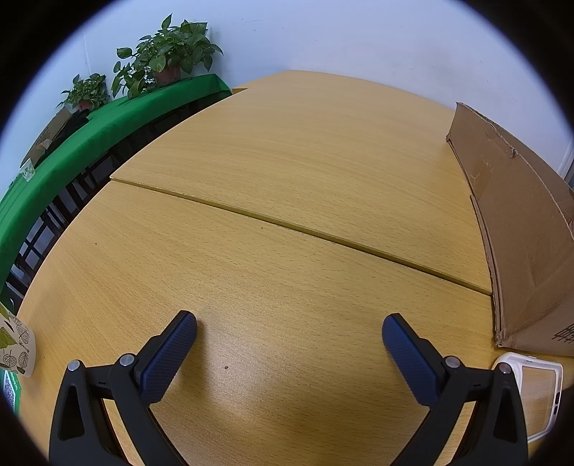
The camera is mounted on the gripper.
the spot at pixel (378,356)/the spot at pixel (281,177) farther from lens = spot at pixel (281,177)
distance between the spot at pixel (281,177) and the spot at pixel (271,323) (m) = 0.127
estimated 3D distance, the spot at pixel (202,99) to the spot at pixel (378,356) (m) = 1.051
the spot at pixel (202,99) camera depth (m) = 0.754
the spot at pixel (389,248) to the spot at pixel (335,380) straight line (m) = 0.094
distance from camera to the spot at pixel (389,248) (m) = 0.143
the spot at pixel (335,380) range from camera (m) = 0.095
lens-to-spot at pixel (271,323) distance (m) = 0.115
